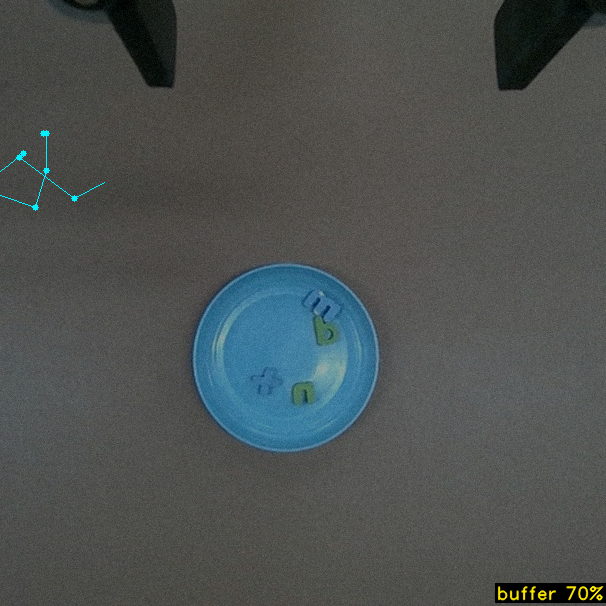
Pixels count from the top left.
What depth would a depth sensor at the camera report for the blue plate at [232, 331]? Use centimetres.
60.5 cm
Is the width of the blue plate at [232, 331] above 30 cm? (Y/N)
N
